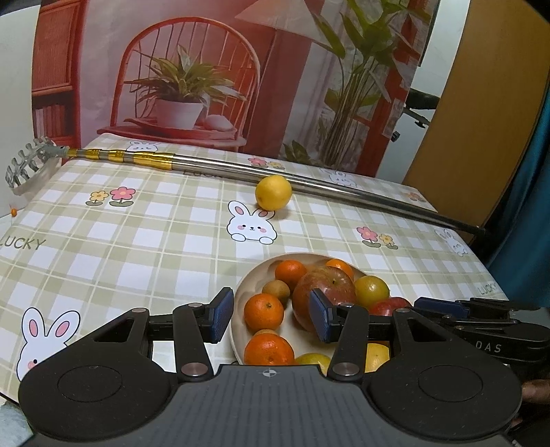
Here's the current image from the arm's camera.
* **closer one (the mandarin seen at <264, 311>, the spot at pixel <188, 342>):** the spot at pixel <188, 342>
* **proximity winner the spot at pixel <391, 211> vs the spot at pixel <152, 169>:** the spot at pixel <152, 169>
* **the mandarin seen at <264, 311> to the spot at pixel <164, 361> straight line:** 10.1 cm
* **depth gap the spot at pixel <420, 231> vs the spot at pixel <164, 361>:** 30.5 cm
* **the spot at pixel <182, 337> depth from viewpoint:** 7.4 cm
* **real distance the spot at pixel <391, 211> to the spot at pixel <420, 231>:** 8.3 cm
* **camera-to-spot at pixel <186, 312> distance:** 9.4 cm
